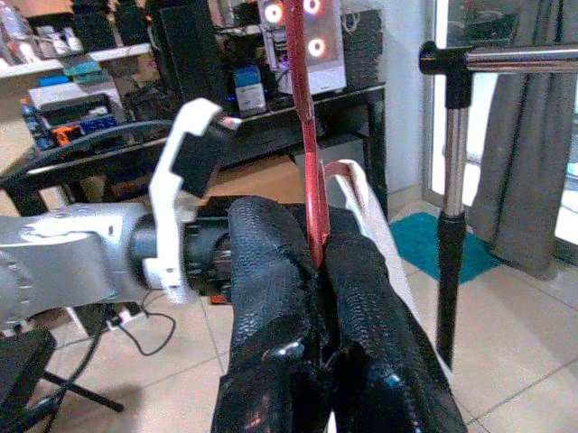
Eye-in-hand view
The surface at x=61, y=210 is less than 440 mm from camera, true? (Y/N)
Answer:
Y.
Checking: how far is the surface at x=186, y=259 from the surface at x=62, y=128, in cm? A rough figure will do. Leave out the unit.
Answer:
130
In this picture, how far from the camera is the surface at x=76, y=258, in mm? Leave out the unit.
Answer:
212
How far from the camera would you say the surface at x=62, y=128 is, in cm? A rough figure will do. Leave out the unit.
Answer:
126
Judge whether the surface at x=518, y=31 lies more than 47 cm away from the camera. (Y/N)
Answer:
Y.
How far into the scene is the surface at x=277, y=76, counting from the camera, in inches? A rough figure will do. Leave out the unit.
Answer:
59
